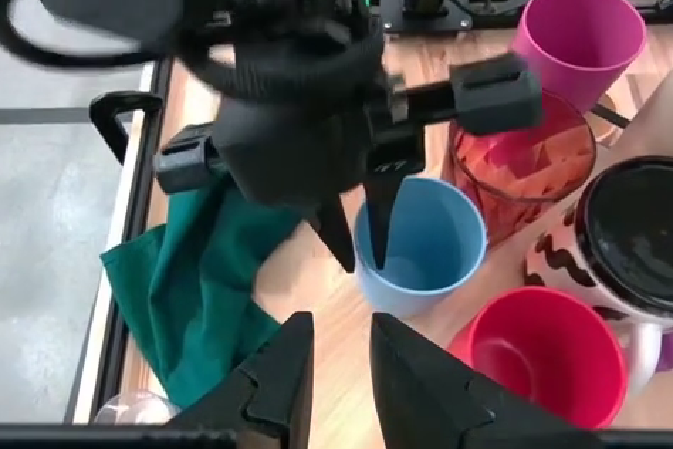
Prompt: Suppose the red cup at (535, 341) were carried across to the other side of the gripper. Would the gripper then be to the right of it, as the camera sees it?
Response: yes

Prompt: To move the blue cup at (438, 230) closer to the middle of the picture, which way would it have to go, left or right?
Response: left

